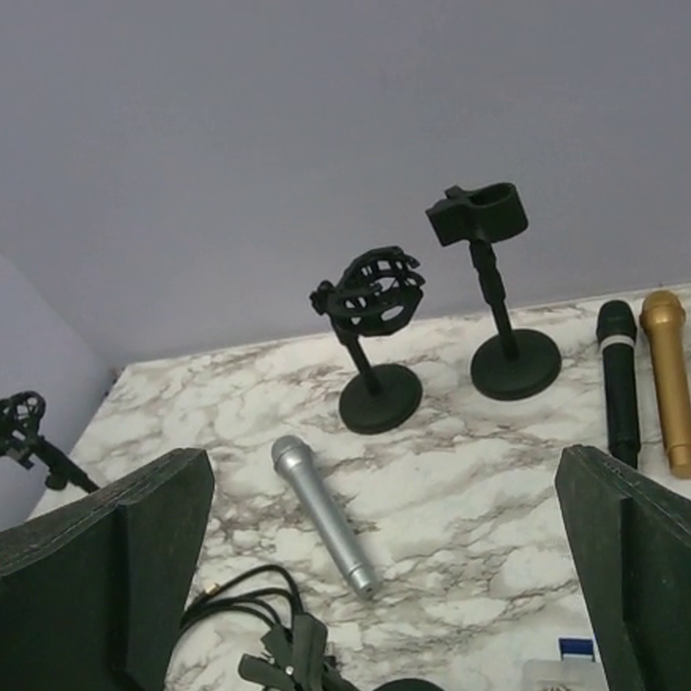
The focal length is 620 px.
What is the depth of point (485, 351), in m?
0.773
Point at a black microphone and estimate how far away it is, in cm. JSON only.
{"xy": [616, 322], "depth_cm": 69.9}
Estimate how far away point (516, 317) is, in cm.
82.2
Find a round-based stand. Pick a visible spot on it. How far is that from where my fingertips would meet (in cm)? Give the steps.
Where the fingertips would meet: at (382, 464), depth ≈ 14.9 cm
Round-based stand: at (500, 379), depth ≈ 73.2 cm
Forward = object depth − fingertip depth = 73.2 − 14.9 = 58.3 cm
Right of the fingertips ≈ 11.5 cm
Down from the fingertips ≈ -2.3 cm
Distance = √(forward² + right² + down²) = √(58.3² + 11.5² + (-2.3)²) = 59.5 cm
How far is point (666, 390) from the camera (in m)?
0.623
